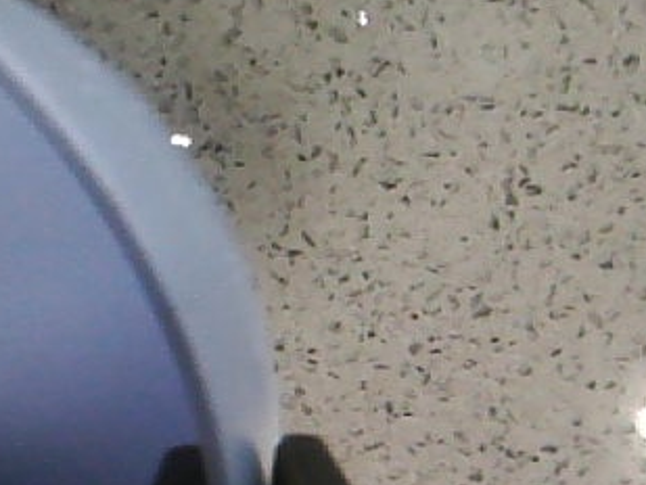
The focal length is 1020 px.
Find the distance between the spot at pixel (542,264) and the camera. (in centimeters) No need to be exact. 21 cm
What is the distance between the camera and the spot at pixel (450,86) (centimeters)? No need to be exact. 21 cm
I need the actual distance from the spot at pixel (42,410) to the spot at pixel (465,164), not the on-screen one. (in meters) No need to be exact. 0.10 m
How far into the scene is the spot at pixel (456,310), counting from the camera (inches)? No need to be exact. 8 in
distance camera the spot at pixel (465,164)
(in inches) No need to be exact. 8 in
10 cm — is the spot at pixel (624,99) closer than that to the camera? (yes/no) no
